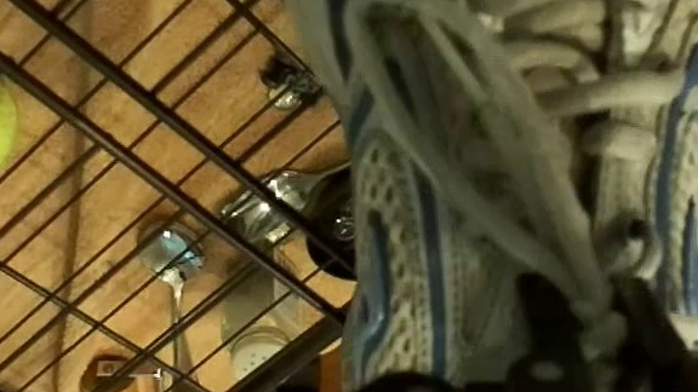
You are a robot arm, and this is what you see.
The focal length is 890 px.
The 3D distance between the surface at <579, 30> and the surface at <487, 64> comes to 0.019 meters.
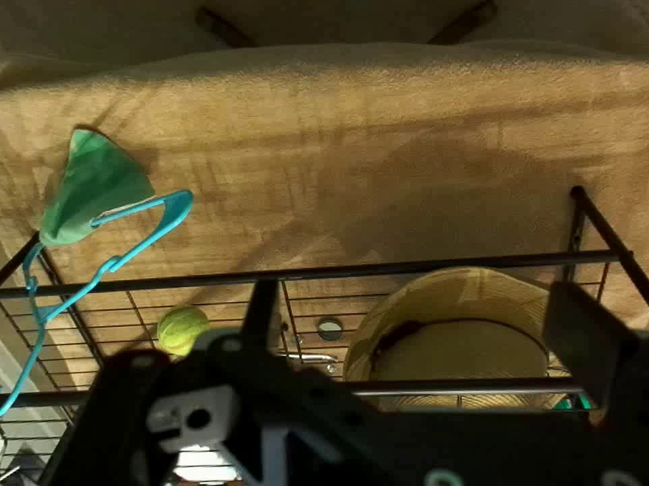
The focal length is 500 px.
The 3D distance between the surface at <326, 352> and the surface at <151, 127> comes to 0.472 meters.
